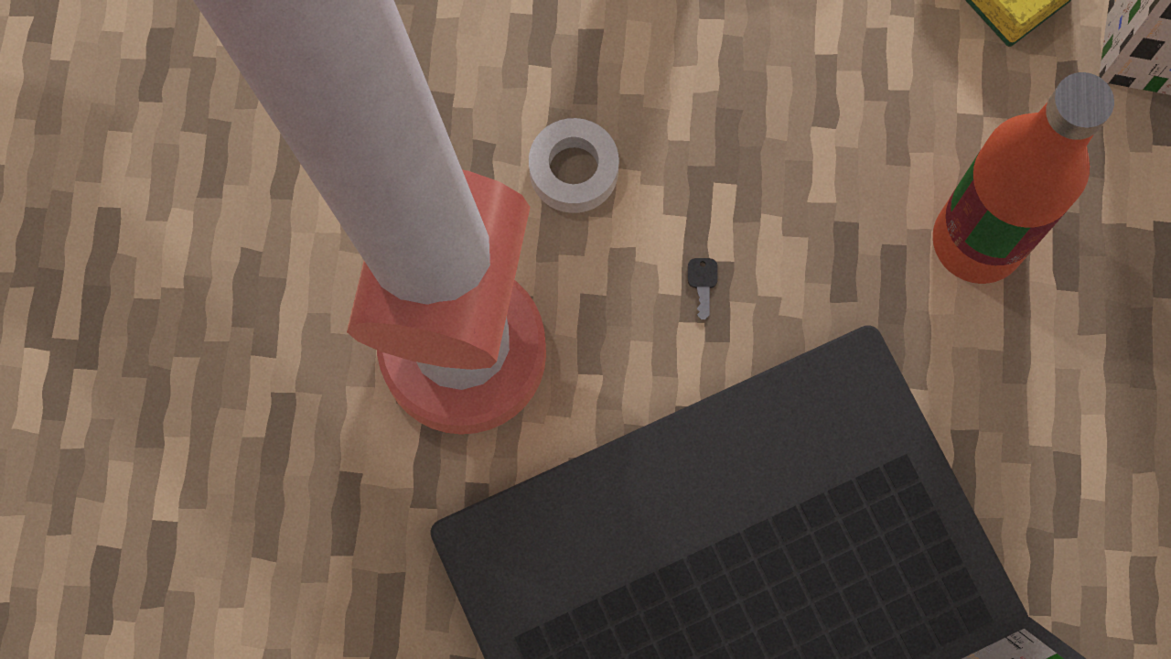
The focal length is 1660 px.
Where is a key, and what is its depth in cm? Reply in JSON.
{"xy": [703, 282], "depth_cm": 105.5}
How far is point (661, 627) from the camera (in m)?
0.991
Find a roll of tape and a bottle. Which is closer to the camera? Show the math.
Roll of tape: at (565, 139), depth: about 106.5 cm
Bottle: at (1022, 182), depth: about 90.8 cm
Depths: 90.8 < 106.5
Answer: bottle
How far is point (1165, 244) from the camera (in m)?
1.065
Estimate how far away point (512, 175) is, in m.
1.076
